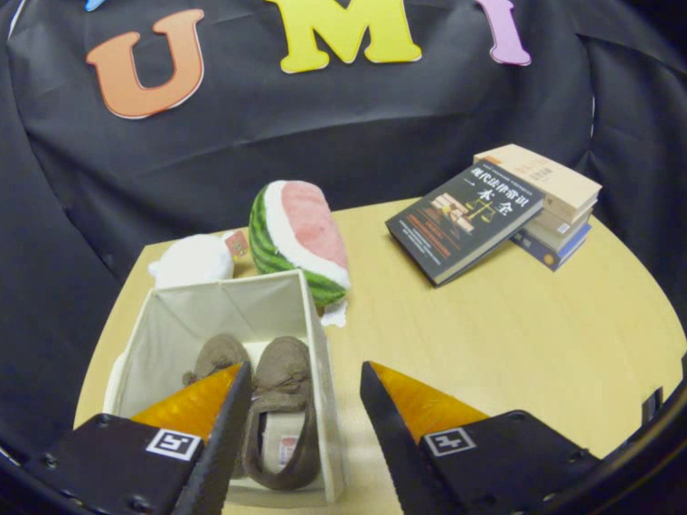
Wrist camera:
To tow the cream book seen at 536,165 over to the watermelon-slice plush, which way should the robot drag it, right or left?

left

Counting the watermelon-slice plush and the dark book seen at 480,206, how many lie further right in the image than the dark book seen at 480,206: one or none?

none

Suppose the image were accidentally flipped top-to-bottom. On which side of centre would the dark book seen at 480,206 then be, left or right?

right

